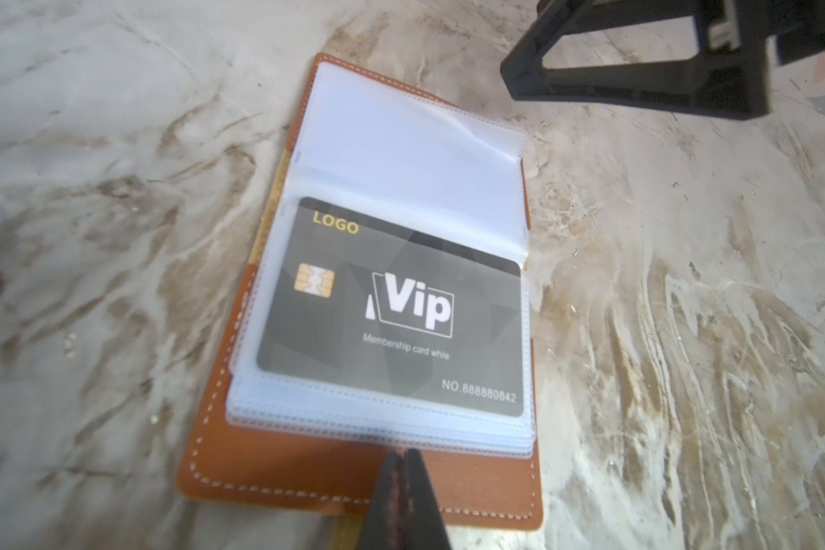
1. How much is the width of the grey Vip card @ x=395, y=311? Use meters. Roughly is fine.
~0.05 m.
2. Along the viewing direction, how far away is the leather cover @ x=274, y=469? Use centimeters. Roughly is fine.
~9 cm.
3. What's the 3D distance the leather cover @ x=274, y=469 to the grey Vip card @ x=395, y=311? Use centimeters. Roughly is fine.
~5 cm.
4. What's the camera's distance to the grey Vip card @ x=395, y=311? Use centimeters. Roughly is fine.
~11 cm.
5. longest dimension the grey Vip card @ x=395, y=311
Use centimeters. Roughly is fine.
~9 cm.
